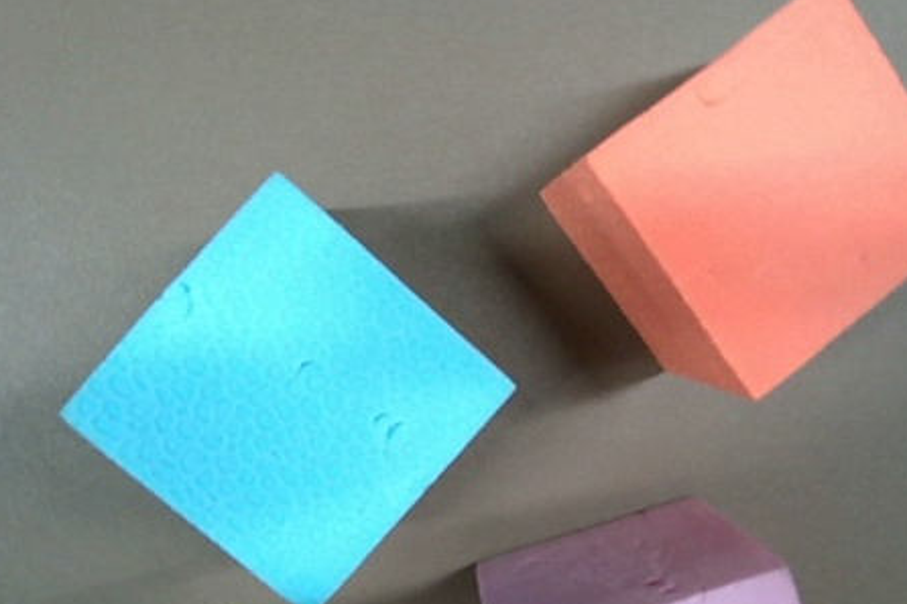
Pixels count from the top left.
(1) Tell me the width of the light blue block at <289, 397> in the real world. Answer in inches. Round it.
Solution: 2
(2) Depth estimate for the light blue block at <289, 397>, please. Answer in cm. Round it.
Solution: 15
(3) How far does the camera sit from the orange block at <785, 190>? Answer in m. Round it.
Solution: 0.16
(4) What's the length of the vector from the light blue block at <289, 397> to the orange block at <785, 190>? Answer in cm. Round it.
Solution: 10
